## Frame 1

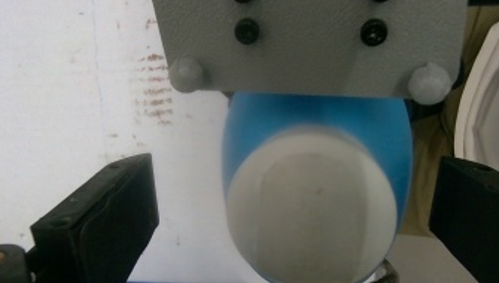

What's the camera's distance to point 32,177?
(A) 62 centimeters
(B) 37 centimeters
B

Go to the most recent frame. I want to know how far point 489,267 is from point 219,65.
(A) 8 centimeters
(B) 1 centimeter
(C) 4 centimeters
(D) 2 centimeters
A

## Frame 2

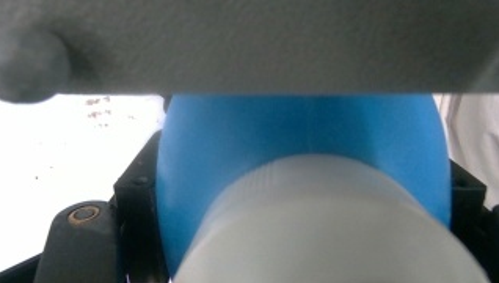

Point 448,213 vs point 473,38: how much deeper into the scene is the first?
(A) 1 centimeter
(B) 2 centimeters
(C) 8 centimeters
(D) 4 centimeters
D

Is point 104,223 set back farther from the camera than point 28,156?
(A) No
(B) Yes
A

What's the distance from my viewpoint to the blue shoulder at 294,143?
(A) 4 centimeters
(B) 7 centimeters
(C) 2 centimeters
B

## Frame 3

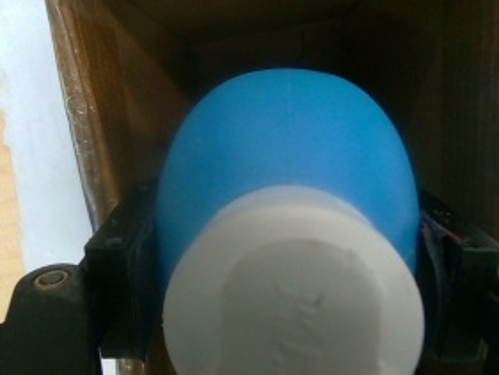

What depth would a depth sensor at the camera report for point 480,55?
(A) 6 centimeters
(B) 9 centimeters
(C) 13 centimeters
B

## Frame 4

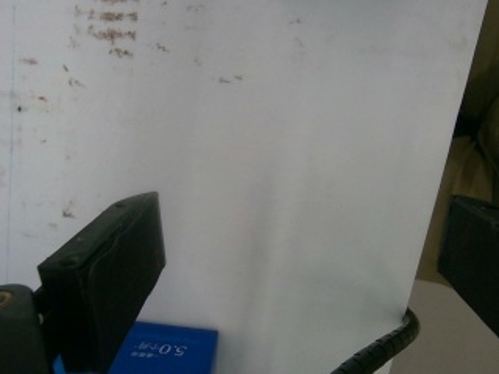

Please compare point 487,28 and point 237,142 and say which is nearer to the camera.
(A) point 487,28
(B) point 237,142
B

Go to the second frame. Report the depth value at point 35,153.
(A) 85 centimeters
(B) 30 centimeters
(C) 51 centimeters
B

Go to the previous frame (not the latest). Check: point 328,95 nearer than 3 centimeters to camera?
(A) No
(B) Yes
A

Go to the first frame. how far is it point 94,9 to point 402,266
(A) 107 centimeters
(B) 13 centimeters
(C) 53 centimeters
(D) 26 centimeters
A

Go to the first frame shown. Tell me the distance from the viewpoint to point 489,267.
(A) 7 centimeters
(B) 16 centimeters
A

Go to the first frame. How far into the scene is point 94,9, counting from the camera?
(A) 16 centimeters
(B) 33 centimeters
B

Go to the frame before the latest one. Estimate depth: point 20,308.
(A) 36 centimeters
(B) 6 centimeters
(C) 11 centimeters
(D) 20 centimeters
B

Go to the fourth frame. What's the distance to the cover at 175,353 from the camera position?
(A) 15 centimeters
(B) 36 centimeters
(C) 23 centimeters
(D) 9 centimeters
C

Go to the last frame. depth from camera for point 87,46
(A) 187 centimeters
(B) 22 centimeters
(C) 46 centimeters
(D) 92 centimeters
B

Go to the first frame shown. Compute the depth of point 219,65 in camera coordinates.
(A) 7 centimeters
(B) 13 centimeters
A

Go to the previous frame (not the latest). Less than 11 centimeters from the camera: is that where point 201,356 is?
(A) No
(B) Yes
B

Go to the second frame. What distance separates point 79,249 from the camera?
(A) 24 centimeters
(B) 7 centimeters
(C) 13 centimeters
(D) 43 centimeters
B

